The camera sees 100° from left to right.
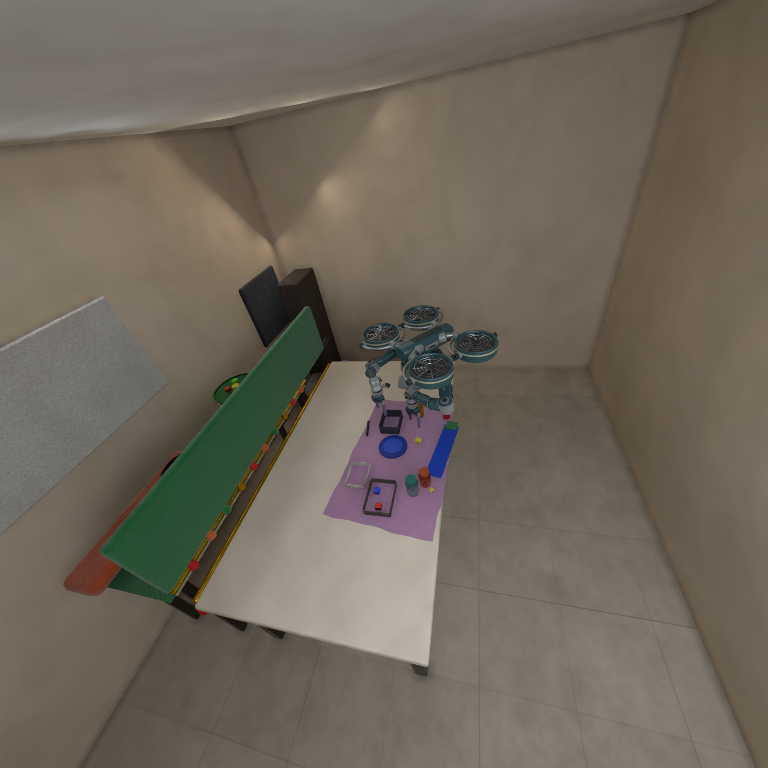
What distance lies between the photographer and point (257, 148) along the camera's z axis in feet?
8.789

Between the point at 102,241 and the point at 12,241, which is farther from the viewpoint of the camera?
the point at 102,241

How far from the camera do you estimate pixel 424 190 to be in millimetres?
2617

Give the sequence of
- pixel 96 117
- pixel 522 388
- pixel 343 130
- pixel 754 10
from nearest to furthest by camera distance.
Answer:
pixel 96 117 → pixel 754 10 → pixel 343 130 → pixel 522 388

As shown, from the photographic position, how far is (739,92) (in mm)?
1451

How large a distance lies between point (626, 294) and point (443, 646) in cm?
277.3

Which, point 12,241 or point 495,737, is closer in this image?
point 12,241

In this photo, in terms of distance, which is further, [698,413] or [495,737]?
[698,413]

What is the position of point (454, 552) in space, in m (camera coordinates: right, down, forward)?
(0.478, 1.143, 2.170)

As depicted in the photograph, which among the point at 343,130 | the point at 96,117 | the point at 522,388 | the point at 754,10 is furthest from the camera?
the point at 522,388

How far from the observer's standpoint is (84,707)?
168.4 centimetres

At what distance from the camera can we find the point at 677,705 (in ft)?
4.901

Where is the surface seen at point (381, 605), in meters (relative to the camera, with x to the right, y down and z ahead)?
(-0.011, 0.953, 1.376)

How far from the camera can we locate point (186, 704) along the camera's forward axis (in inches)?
70.44

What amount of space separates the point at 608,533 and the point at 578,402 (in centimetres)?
126.2

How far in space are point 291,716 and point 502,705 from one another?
1.089 meters

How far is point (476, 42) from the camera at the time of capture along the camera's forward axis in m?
1.329

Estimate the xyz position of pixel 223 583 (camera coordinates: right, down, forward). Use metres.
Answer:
(-0.781, 0.971, 1.557)

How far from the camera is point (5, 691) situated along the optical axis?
4.583 ft

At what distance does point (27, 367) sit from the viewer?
1.407 m

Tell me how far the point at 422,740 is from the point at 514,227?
3.334 meters

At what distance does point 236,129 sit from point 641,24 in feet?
9.207

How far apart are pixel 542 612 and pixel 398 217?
3030mm
